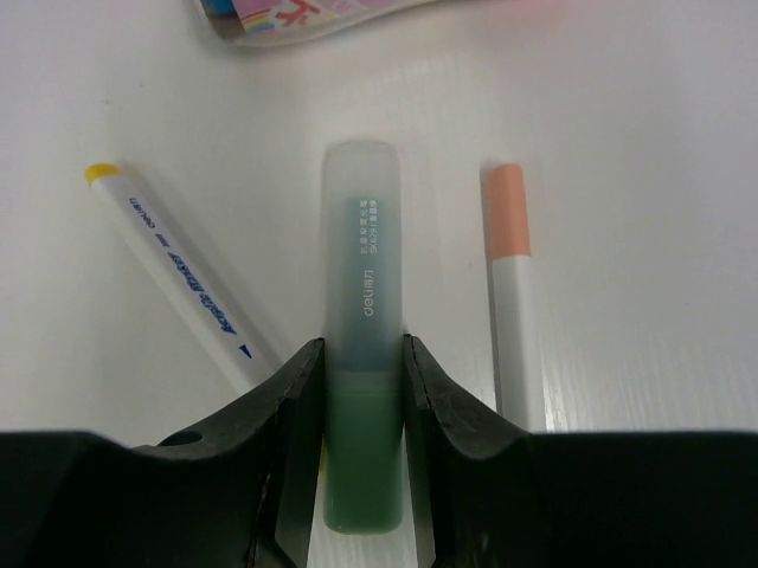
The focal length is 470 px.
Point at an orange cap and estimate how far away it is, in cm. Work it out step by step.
Position in the image: (509, 213)
Edge pixels: (501, 166), (510, 254)
Size in the image = √((510 - 501)² + (254 - 166)²) = 88 px
True size ≈ 2.9 cm
Depth = focal length × true size / size in the image = 470 × 2.9 / 88 = 15.5 cm
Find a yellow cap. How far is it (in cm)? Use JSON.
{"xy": [103, 173], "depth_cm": 15.0}
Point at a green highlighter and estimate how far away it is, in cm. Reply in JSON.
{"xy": [361, 262], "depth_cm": 13.8}
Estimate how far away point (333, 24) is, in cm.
15.2
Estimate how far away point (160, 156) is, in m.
0.158
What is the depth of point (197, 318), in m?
0.146
